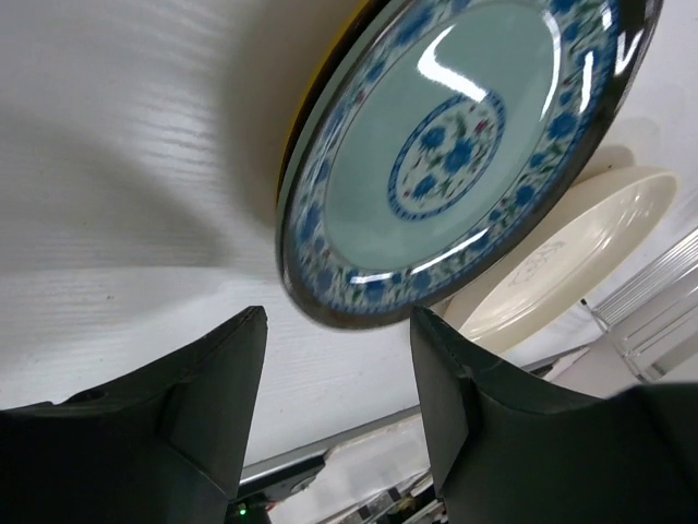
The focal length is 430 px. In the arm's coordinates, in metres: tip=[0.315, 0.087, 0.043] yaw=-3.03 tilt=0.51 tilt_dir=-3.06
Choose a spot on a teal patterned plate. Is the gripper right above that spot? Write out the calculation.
Teal patterned plate: at (464, 117)
Spot straight below the gripper: (322, 295)
Offset right in the picture ~ 0.062 m
Offset up in the picture ~ 0.046 m
Picture right, in the arm's axes = (cos(yaw), sin(yaw)) = (cos(-3.03), sin(-3.03)) = (-0.994, -0.111)
Picture up, in the arm's axes = (-sin(yaw), cos(yaw)) = (0.111, -0.994)
Move = offset right * picture right + offset up * picture up = 0.062 * (-0.994, -0.111) + 0.046 * (0.111, -0.994) = (-0.057, -0.053) m
Goal = tip + move = (0.315, 0.087) + (-0.057, -0.053) = (0.258, 0.034) m
Length of the move = sqrt((-0.057)**2 + (-0.053)**2) = 0.078 m
Lined up (within 0.02 m)? 0.078 >= 0.02, so no
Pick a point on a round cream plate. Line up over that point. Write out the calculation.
Round cream plate: at (614, 212)
Spot straight below the gripper: (322, 295)
Offset right in the picture ~ 0.247 m
Offset up in the picture ~ -0.095 m, after correcting for the viewing angle (in raw pixels, the point is above the landing spot)
Picture right, in the arm's axes = (cos(yaw), sin(yaw)) = (cos(-3.03), sin(-3.03)) = (-0.994, -0.111)
Picture up, in the arm's axes = (-sin(yaw), cos(yaw)) = (0.111, -0.994)
Move = offset right * picture right + offset up * picture up = 0.247 * (-0.994, -0.111) + (-0.095) * (0.111, -0.994) = (-0.256, 0.067) m
Goal = tip + move = (0.315, 0.087) + (-0.256, 0.067) = (0.059, 0.154) m
Length of the move = sqrt((-0.256)**2 + 0.067**2) = 0.265 m
Lined up already (within 0.02 m)? 0.265 >= 0.02, so no
